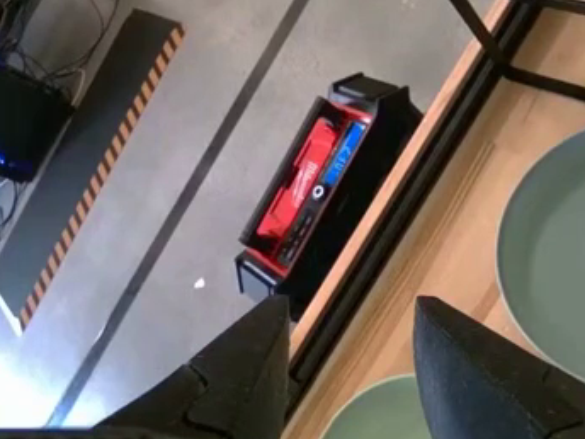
Operator: Tell me how far into the scene the spot at pixel <471, 329> sits, measured from the camera.
A) 0.09 m
B) 0.16 m
Robot: A) 0.09 m
Operator: What is the distance between the camera and the spot at pixel <298, 291>?
A) 0.68 m
B) 1.16 m
Robot: B) 1.16 m
Operator: Estimate how far the spot at pixel <101, 36> lies from the spot at pixel <17, 46> in the physical scene.
A) 0.26 m
B) 0.45 m
C) 0.15 m
Robot: B) 0.45 m
Operator: Measure how far the spot at pixel <130, 315> and the spot at pixel <437, 31> are from each other.
A) 1.46 m
B) 0.88 m
Robot: A) 1.46 m
Operator: the depth at the spot at pixel <130, 315>?
A) 4.54 m
B) 0.95 m
C) 2.08 m
Robot: C) 2.08 m
